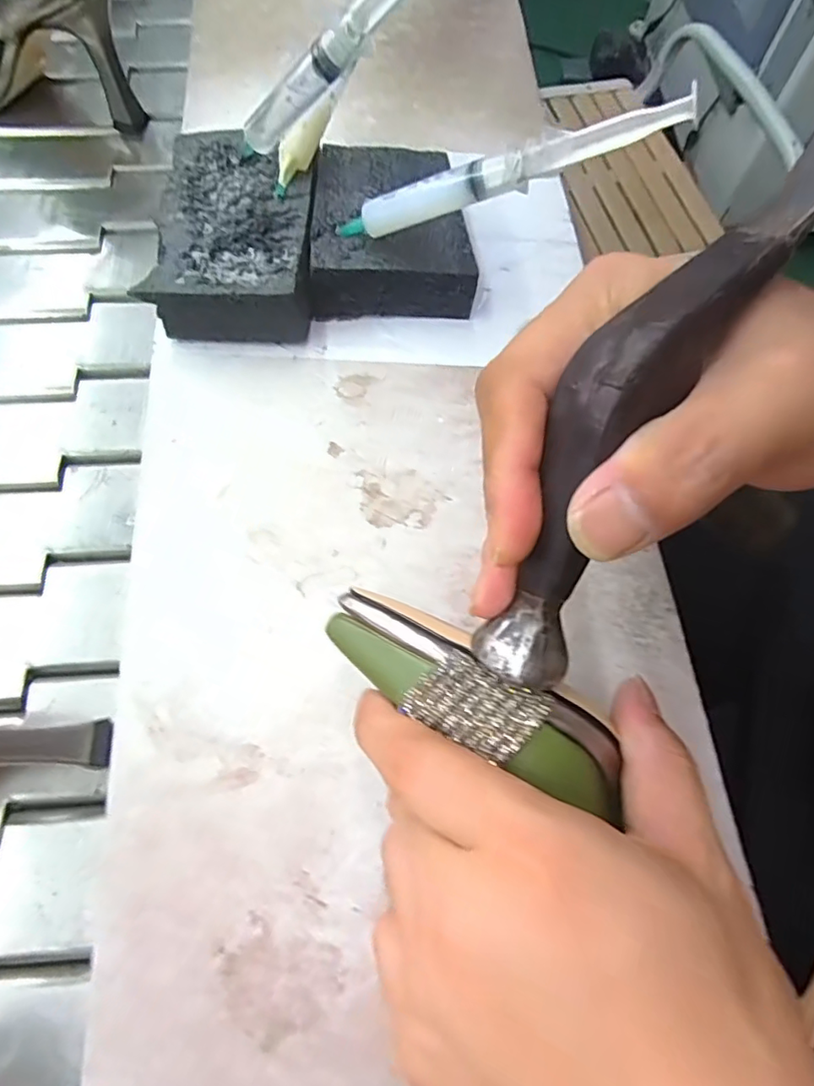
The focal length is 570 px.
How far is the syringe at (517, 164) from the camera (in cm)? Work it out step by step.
Endpoints: (337, 232), (696, 102)
Real size: about 17.2 cm
Size in the image = sqrt((696 - 337)^2 + (232 - 102)^2) = 382 px
Distance = focal length * real size / size in the image = 570 * 17.2 / 382 = 25.7 cm
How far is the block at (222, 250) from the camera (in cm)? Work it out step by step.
Endpoints: (221, 132), (222, 343)
Real size: about 11.7 cm
Size in the image = sqrt((222 - 221)^2 + (343 - 132)^2) = 211 px
Distance = focal length * real size / size in the image = 570 * 11.7 / 211 = 31.6 cm
